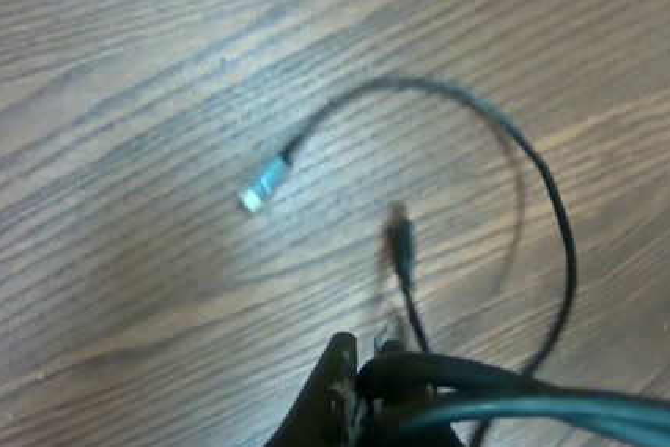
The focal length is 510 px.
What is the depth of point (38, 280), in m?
0.22
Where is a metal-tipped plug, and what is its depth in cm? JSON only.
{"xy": [257, 194], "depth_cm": 25.2}
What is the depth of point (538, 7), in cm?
30.3
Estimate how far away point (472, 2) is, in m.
0.29
